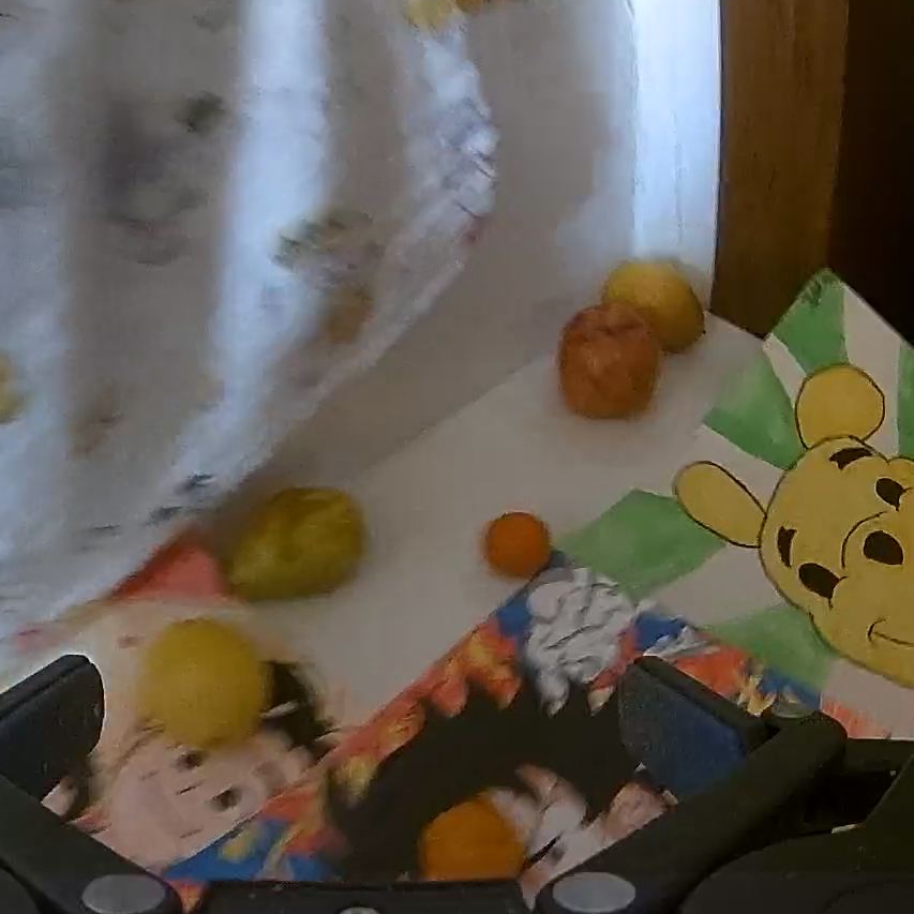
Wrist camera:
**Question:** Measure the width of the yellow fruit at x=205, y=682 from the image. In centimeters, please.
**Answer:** 6.0 cm

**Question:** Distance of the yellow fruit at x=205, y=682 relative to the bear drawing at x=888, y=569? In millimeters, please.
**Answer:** 338 mm

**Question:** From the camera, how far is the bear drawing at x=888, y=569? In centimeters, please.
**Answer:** 34.4 cm

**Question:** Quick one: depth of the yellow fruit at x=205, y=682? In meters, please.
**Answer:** 0.322 m

